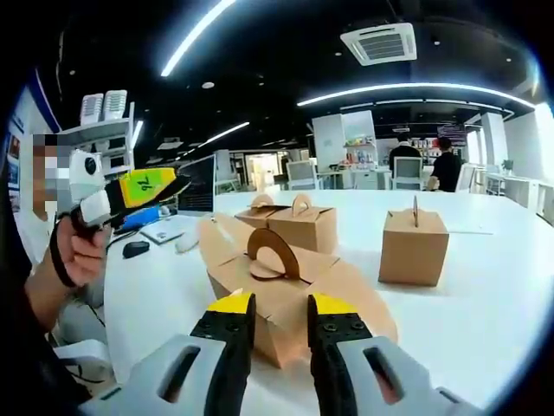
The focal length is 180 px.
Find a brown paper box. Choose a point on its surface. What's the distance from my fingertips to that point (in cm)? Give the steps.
Where the fingertips would meet: pixel (296, 283), depth ≈ 12.8 cm
Brown paper box: pixel (305, 225), depth ≈ 29.2 cm
Forward = object depth - fingertip depth = 29.2 - 12.8 = 16.4 cm
Right of the fingertips ≈ 2.8 cm
Down from the fingertips ≈ -2.8 cm
Straight-line distance = √(forward² + right² + down²) = √(16.4² + 2.8² + (-2.8)²) = 16.9 cm
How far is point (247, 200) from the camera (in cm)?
107.7
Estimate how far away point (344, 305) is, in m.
0.090
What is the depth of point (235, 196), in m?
1.311
